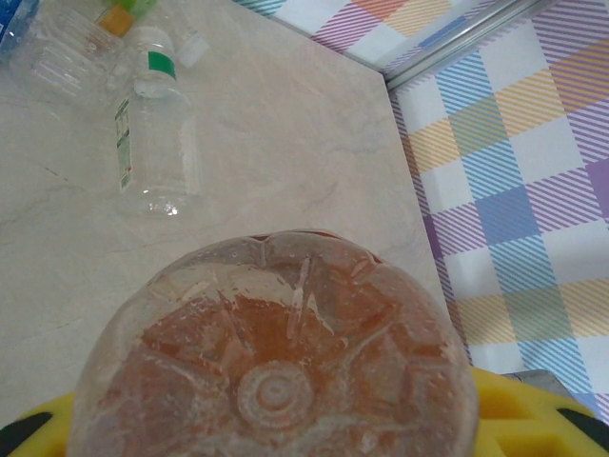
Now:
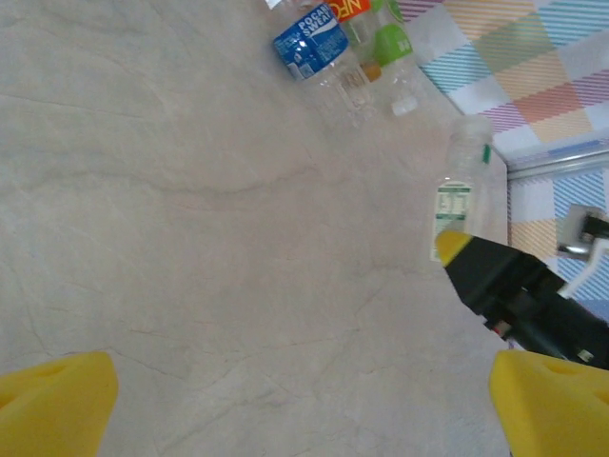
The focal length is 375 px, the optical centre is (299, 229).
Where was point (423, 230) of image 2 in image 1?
[285, 193]
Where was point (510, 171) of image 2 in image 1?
[389, 79]
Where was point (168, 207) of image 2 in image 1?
out of view
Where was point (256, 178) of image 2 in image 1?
out of view
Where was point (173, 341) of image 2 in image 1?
out of view
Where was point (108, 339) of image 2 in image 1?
out of view
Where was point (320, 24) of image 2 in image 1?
out of view
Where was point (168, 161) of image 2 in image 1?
out of view
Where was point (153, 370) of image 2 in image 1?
out of view
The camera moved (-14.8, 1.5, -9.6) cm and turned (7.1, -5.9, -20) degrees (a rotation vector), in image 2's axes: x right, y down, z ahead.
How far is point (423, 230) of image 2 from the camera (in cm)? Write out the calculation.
Same point in image 1: (285, 193)
Lens distortion: small
Without the rotation = (285, 193) rotated by (-7.1, 5.9, 20) degrees = (328, 243)
Shift in x = 328 - 423 = -95 px
Pixels from centre = 328 - 299 = 29 px
Depth = (focal length * move right - pixels from centre * move ahead) / shift = (375 * (-14.8) - 29 * (-9.6)) / (-95) = (-5550 - (-278.4)) / (-95) = -5271.6 / (-95) = 55.5 cm
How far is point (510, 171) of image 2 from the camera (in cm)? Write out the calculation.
Same point in image 1: (389, 79)
Lens distortion: small
Without the rotation = (389, 79) rotated by (-7.1, 5.9, 20) degrees = (465, 171)
Shift in x = 465 - 510 = -45 px
Pixels from centre = 465 - 299 = 166 px
Depth = (focal length * move right - pixels from centre * move ahead) / shift = (375 * (-14.8) - 166 * (-9.6)) / (-45) = (-5550 - (-1593.6)) / (-45) = -3956.4 / (-45) = 87.9 cm
